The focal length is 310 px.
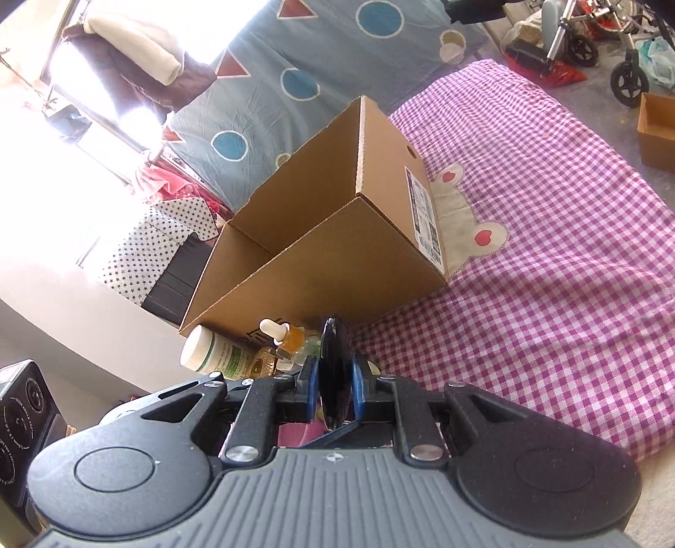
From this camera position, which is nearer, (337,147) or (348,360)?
(348,360)

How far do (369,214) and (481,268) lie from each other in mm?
98

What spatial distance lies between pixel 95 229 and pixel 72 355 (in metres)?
1.097

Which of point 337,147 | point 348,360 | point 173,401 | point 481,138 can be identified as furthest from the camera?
point 337,147

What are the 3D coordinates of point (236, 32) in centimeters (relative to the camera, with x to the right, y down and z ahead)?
(-47.7, -122.6, 108.5)

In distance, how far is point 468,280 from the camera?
0.220 meters

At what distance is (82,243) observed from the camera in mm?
1396

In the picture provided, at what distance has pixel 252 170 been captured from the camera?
1.674 m

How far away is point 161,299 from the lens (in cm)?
111.9

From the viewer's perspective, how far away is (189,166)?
1658 millimetres

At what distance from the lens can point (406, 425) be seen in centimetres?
6.8

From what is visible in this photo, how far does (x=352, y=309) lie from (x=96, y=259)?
69.72 inches

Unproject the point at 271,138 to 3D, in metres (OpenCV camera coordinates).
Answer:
(-0.343, -0.794, 1.522)

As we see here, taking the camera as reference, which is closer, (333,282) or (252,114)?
(333,282)

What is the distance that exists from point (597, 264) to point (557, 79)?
118.7cm

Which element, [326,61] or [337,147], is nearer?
[337,147]

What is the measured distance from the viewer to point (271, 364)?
0.287 metres

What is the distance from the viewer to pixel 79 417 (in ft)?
3.358

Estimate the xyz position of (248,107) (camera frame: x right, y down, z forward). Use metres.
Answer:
(-0.446, -0.927, 1.387)

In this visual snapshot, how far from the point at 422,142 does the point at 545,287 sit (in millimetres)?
289

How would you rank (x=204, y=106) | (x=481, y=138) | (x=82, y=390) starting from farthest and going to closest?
(x=204, y=106) → (x=82, y=390) → (x=481, y=138)

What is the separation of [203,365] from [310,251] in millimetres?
179

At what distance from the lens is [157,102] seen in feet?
3.021
